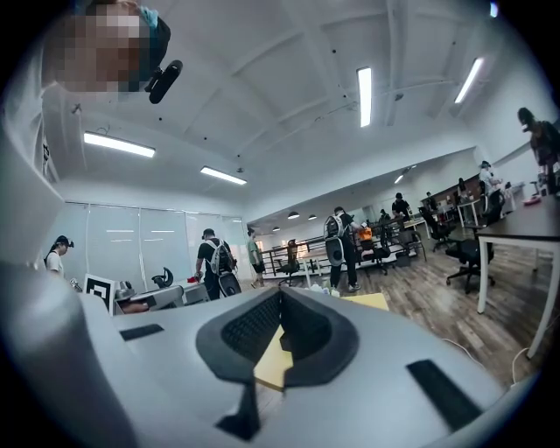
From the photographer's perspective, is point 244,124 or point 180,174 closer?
point 244,124

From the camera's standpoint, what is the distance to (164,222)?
2.517 m

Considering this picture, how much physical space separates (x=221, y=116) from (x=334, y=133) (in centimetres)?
288.3

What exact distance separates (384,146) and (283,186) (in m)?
3.129

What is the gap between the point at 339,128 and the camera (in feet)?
9.528

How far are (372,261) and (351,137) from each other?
3265 millimetres

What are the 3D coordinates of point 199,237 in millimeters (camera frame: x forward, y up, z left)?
(3147, -390, 2098)

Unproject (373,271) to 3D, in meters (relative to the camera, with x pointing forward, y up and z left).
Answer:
(2.448, -1.074, -2.040)

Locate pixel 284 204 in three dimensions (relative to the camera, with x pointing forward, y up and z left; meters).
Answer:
(4.034, 0.568, -0.148)

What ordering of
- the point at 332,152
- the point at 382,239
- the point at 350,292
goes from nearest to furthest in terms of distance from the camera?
the point at 350,292
the point at 382,239
the point at 332,152

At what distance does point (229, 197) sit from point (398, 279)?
4.979m

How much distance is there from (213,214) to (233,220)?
71.5cm

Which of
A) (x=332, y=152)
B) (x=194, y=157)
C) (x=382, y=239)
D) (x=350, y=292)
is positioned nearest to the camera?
(x=350, y=292)

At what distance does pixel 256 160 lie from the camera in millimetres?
3763

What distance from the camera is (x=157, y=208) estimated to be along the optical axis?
7.918ft

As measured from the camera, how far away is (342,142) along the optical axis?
3201mm

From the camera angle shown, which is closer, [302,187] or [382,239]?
[382,239]

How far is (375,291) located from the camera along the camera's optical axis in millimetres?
1660

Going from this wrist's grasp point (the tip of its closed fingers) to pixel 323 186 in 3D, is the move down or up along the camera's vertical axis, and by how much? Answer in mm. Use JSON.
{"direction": "up", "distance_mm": 1041}

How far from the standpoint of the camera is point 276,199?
4205 mm

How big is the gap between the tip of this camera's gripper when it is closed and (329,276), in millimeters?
3406

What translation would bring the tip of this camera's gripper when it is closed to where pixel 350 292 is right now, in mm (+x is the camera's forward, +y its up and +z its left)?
(1836, -1140, -1206)

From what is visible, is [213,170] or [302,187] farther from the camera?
[302,187]

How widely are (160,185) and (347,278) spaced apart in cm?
500.9

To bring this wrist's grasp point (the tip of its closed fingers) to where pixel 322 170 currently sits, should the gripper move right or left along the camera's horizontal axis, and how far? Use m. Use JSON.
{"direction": "right", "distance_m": 1.205}

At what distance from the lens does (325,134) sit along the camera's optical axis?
3133 millimetres

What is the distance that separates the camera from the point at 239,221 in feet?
14.576
